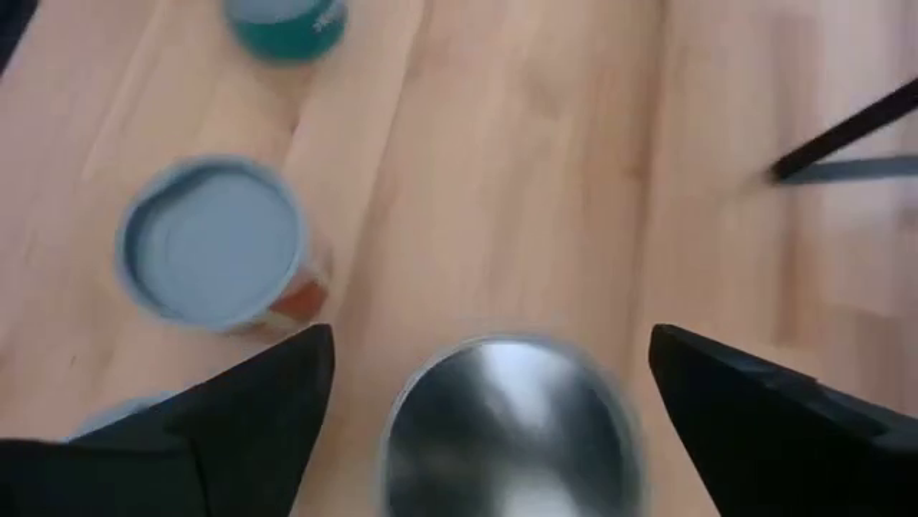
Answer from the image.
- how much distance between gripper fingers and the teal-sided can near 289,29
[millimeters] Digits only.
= 194
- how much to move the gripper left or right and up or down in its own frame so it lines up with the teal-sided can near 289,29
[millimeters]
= left: 91, up: 82
